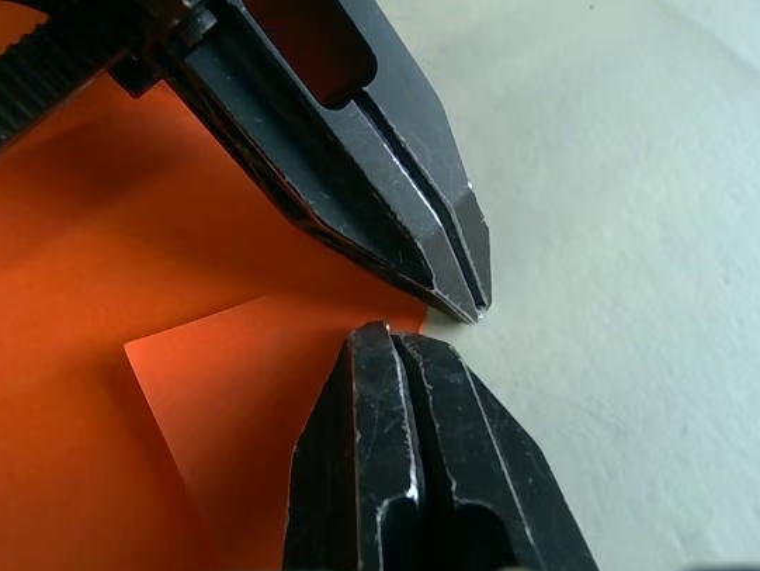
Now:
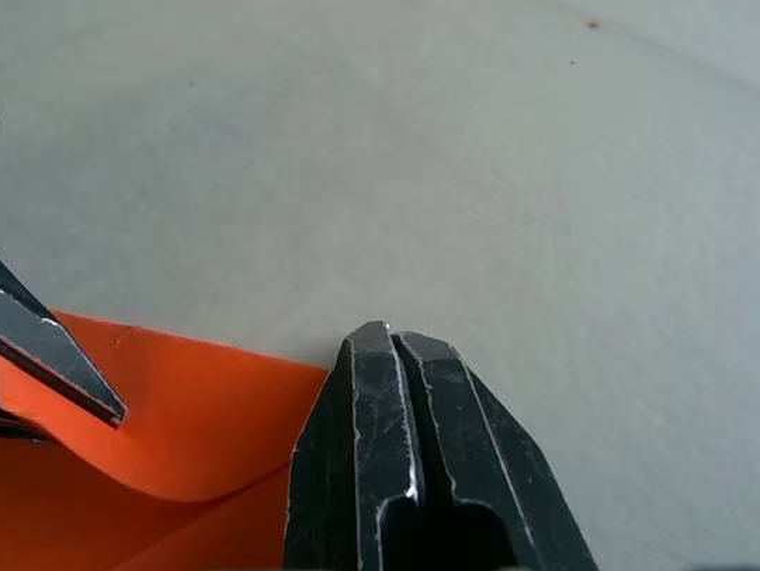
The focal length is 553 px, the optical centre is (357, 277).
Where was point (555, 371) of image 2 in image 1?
[535, 267]
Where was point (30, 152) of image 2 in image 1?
out of view
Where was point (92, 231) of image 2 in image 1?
hidden
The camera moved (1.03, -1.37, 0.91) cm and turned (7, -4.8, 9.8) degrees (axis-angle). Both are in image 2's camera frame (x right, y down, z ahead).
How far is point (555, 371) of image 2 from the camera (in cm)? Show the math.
Match in image 1: (535, 267)
Lens distortion: small
Corrected for the turn = (535, 267) rotated by (-7, 4.8, -9.8) degrees = (589, 300)
Parallax in y = 300 - 371 = -71 px
Pixels from centre = 300 - 277 = 23 px
Depth = (focal length * move down - pixels from centre * move ahead) / parallax = (553 * (-1.37) - 23 * 0.91) / (-71) = (-757.61 - 20.93) / (-71) = -778.54 / (-71) = 11.0 cm
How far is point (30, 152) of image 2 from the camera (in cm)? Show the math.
Match in image 1: out of view, so can't triangulate
Estimated depth ~ 14.3 cm
